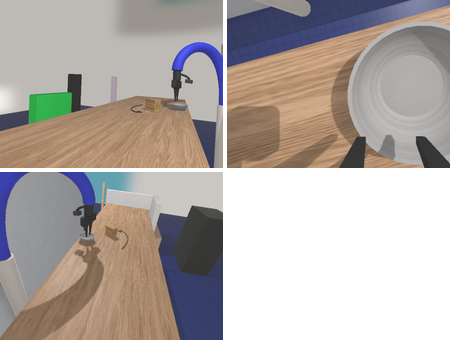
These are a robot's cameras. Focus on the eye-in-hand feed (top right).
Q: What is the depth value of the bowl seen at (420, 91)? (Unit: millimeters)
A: About 163 mm.
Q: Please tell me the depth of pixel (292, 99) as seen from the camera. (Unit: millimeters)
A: About 188 mm.
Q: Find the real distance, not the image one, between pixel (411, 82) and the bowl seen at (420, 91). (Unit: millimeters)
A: About 12 mm.
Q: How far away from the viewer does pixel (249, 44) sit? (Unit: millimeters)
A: About 1169 mm.
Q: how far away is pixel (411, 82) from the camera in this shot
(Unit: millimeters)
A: About 162 mm.
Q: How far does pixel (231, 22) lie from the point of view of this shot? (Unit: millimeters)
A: About 1155 mm.
